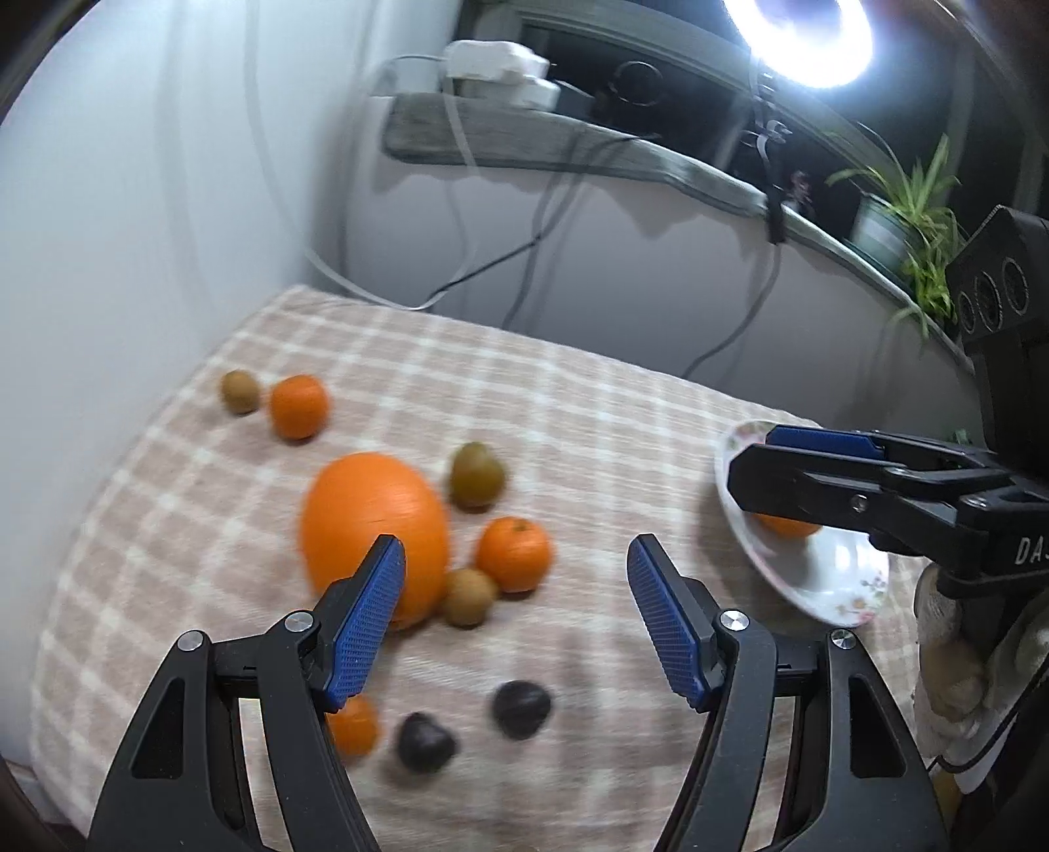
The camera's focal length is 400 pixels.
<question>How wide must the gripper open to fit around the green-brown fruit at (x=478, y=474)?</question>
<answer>Close to 28 mm.</answer>
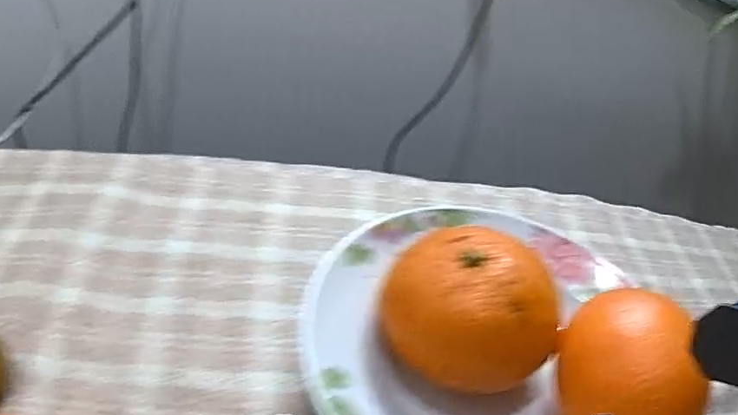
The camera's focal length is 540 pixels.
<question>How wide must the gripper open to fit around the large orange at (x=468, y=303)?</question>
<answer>Close to 68 mm.</answer>
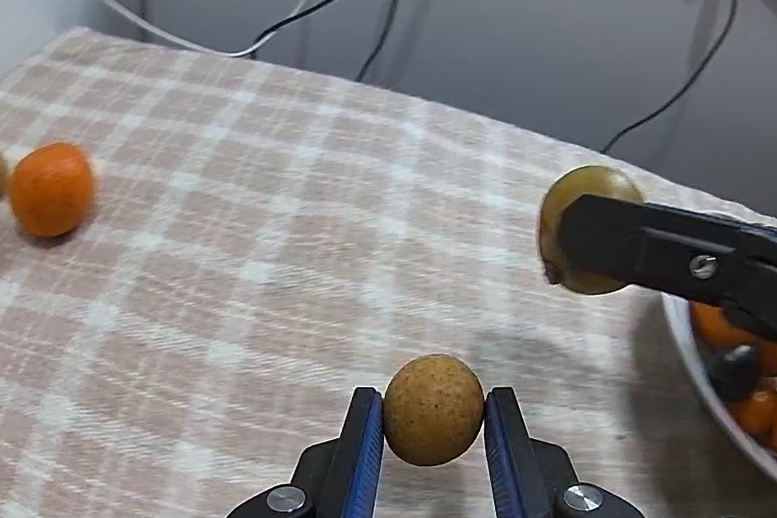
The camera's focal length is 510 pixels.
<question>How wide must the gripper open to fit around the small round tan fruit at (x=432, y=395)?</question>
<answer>Close to 23 mm.</answer>
